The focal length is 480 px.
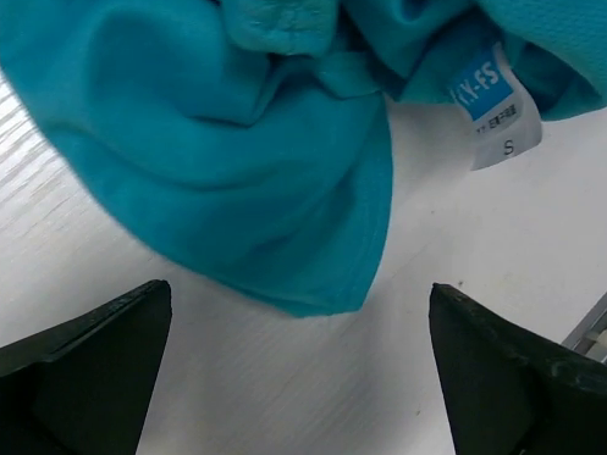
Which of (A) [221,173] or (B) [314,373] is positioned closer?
(A) [221,173]

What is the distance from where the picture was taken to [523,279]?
220mm

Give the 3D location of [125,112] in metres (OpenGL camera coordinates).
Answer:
(-0.051, 0.033, -0.140)

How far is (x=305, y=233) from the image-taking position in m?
0.175

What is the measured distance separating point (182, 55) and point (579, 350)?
23.1cm

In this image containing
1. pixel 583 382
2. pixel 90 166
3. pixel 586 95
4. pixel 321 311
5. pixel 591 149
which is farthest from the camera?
pixel 591 149

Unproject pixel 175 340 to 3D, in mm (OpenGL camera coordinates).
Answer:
(-46, -41, -171)

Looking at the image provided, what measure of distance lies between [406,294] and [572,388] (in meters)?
0.133

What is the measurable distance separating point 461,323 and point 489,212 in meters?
0.108

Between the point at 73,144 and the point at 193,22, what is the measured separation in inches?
2.07

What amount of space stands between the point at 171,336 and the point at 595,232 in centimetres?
20.3

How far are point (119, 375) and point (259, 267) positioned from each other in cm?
6.8

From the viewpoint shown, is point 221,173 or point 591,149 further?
point 591,149

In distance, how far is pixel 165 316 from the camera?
0.147 m

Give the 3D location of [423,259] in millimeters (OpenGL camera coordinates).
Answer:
(50, -13, -201)

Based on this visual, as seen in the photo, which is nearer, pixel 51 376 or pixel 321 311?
pixel 51 376

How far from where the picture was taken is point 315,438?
194mm

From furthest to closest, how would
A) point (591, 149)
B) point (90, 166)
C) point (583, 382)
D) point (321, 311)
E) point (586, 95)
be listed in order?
point (591, 149), point (321, 311), point (90, 166), point (586, 95), point (583, 382)

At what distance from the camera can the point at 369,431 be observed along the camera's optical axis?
202 millimetres

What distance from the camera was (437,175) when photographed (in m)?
0.198

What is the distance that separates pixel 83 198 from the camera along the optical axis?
157 millimetres

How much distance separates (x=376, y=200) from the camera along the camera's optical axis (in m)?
0.181

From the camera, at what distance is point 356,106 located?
0.529 feet
